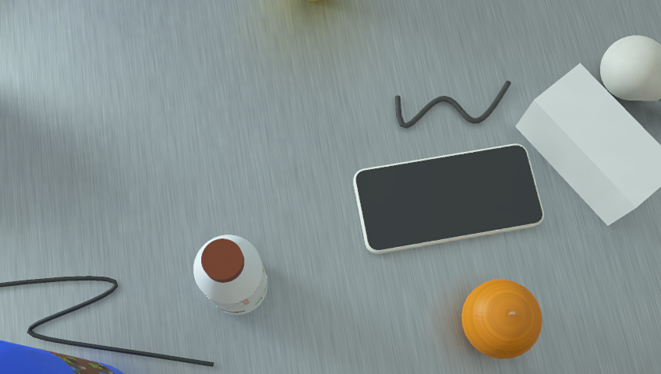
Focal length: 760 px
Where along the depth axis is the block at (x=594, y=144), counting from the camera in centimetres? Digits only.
63.2
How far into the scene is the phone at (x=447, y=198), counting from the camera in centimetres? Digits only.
67.4
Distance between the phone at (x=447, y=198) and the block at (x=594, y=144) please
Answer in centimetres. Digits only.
13.0
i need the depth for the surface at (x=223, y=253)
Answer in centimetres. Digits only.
54.8
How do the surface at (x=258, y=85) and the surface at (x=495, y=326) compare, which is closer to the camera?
surface at (x=495, y=326)
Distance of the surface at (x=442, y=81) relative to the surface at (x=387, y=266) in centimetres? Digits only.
18.4
